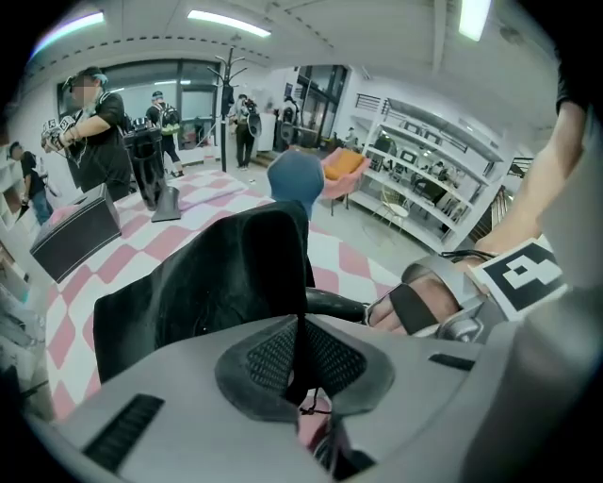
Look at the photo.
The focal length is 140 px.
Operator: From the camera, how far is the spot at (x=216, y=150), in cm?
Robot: Looks like 277.2 cm.
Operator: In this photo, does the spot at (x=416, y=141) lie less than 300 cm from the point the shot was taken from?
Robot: Yes.
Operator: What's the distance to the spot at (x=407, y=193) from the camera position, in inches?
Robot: Maybe 72.6 in.
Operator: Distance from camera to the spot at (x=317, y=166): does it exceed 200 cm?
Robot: No.
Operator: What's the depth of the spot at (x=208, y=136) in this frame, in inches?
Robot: Maybe 102.2 in.
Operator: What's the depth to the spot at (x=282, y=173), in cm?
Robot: I'd estimate 98.0 cm.
